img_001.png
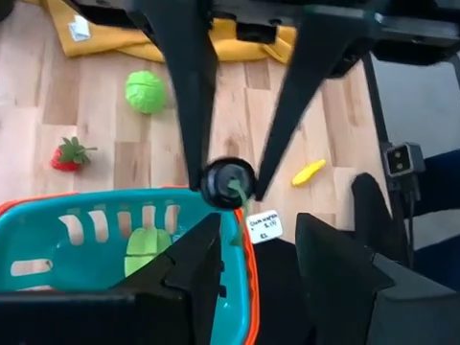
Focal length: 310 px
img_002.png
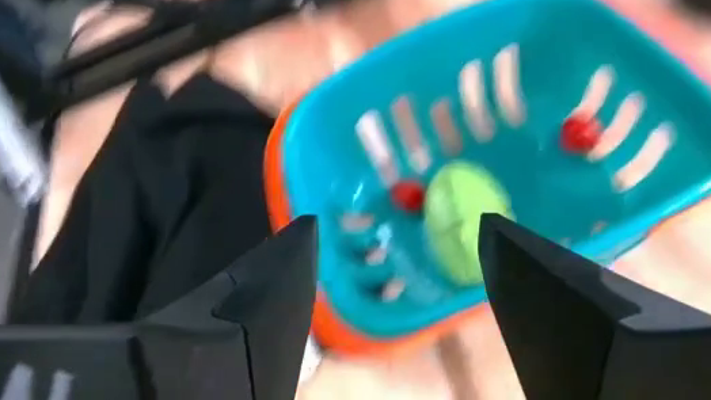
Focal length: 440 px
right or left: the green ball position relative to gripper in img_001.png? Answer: left
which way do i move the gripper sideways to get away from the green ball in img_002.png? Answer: left
